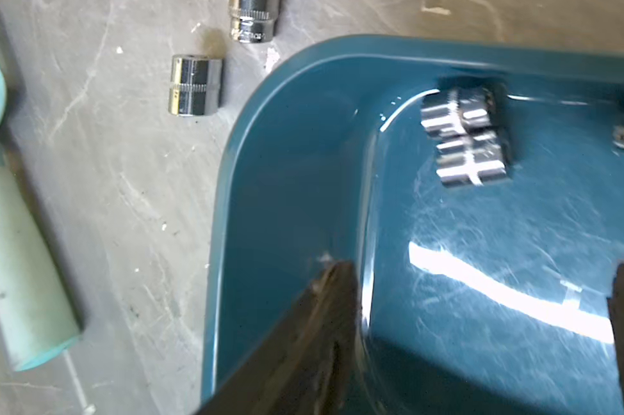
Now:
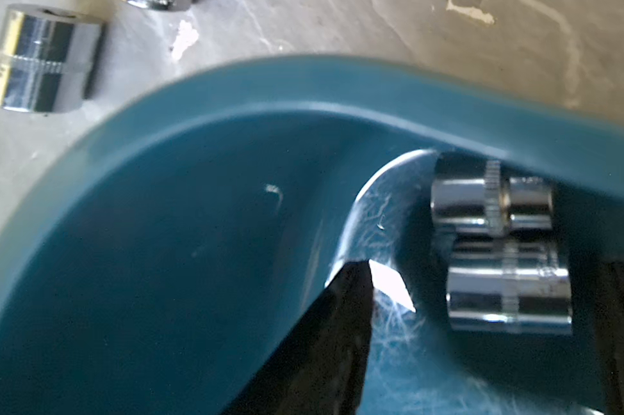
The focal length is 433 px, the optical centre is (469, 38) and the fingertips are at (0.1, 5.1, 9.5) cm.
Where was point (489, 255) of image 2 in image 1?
[458, 143]
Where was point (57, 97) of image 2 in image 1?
[205, 106]
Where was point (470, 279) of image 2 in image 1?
[450, 160]
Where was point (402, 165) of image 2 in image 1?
[403, 110]
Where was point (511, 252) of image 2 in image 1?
[470, 140]
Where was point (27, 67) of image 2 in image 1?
[188, 89]
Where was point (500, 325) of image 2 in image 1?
[471, 183]
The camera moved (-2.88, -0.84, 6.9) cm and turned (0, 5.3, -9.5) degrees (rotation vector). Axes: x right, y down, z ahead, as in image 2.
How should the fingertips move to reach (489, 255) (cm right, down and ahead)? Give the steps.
Same point in image 1: (458, 143)
Lens distortion: small
Without the rotation = (458, 143) rotated by (0, -5.3, 9.5) degrees = (400, 137)
Disparity in y = 137 − 255 = -118 px
Pixels from centre = 137 − 38 = 99 px
Depth = (focal length × move down − pixels from centre × move ahead) ÷ disparity = (433 × (-0.84) − 99 × 6.9) ÷ (-118) = (-363.72 − 683.1) ÷ (-118) = -1046.82 ÷ (-118) = 8.9 cm
Right of the camera ≈ 0.4 cm
Down from the camera ≈ 4.2 cm
From the fingertips = (right, down, depth) − fingertips = (0.4, 4.2, 8.9) − (0.1, 5.1, 9.5) = (0.3, -0.9, -0.6) cm
Between the fingers? maybe
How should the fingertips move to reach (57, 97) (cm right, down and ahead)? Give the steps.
Same point in image 1: (205, 106)
Lens distortion: small
Without the rotation = (205, 106) rotated by (0, -5.3, 9.5) degrees = (138, 60)
Disparity in x = 138 − 57 = 81 px
Pixels from centre = 138 − 469 = -331 px
Depth = (focal length × move right − pixels from centre × move ahead) ÷ disparity = (433 × (-2.88) − (-331) × 6.9) ÷ 81 = (-1247.04 − (-2283.9)) ÷ 81 = 1036.86 ÷ 81 = 12.8 cm
Right of the camera ≈ -12.3 cm
Down from the camera ≈ 1.6 cm
From the fingertips = (right, down, depth) − fingertips = (-12.3, 1.6, 12.8) − (0.1, 5.1, 9.5) = (-12.4, -3.5, 3.3) cm
Between the fingers? no
